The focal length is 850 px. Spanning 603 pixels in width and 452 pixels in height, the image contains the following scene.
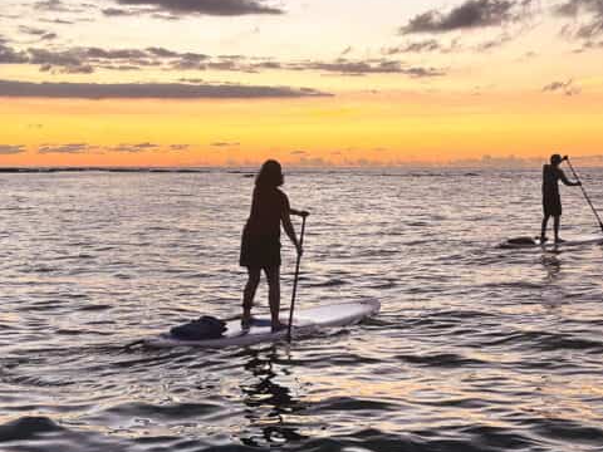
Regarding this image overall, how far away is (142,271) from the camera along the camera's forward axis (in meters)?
30.4

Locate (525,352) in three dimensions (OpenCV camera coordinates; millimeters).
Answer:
(4001, 2256, 14814)

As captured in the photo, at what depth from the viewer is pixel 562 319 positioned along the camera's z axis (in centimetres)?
1801

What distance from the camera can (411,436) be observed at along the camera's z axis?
33.3 feet

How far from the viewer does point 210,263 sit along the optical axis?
111 feet

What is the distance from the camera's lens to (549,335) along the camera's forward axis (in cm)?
1620

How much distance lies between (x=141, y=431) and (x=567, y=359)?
7307mm

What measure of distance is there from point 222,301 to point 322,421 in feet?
39.6

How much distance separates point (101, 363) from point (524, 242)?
78.8ft

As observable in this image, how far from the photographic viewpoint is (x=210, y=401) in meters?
12.3

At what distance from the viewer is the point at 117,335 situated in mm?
17499

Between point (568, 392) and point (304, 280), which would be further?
point (304, 280)

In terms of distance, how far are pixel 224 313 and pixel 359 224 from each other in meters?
39.2

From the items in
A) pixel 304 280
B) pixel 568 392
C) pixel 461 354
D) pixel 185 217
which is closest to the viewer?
pixel 568 392

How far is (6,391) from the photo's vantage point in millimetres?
12950

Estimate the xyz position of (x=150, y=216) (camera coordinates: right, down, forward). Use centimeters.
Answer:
(-1244, -70, 7294)

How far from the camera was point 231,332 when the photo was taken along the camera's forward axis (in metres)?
16.3

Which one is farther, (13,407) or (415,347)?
(415,347)

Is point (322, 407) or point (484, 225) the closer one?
point (322, 407)

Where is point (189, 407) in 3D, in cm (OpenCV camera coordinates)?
(-153, 252, 1191)

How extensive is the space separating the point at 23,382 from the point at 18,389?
1.68 feet

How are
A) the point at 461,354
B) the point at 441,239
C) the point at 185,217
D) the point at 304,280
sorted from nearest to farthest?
the point at 461,354
the point at 304,280
the point at 441,239
the point at 185,217

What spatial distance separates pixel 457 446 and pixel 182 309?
12.6 metres
